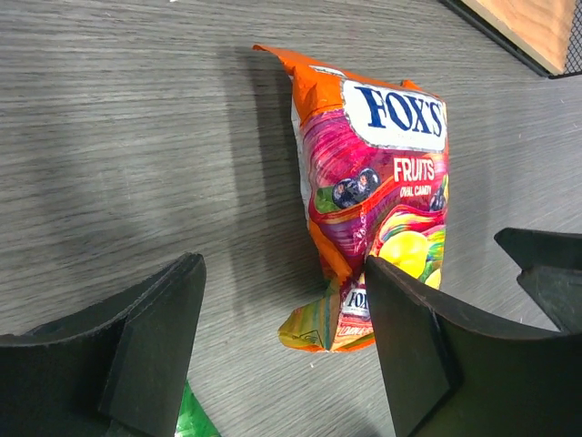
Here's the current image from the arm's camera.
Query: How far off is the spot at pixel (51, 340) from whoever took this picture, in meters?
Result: ~0.061 meters.
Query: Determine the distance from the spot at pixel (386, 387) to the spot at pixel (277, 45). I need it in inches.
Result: ~6.1 inches.
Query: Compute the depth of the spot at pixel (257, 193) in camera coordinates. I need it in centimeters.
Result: ~17.6 centimeters.
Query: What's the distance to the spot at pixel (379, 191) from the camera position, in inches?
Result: ~6.0 inches.
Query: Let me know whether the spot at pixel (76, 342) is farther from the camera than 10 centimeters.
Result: No.
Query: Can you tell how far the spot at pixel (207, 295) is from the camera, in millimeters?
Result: ~168 millimeters.
